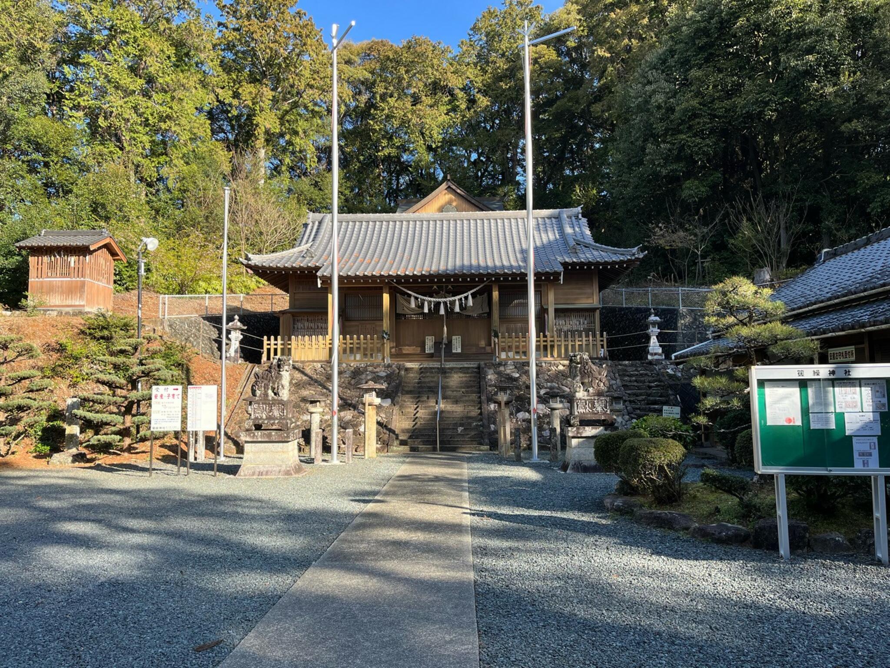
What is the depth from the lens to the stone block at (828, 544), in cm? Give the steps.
Opposite edges: (809, 546), (850, 543)
Real size parallel to the image plane ~ 35.9 cm
Size in pixels = sqrt((850 - 809)**2 + (546 - 543)**2) = 41 px
Focal length ~ 570 px
Depth = focal length * real size / size in pixels = 570 * 35.9 / 41 = 499.1 cm
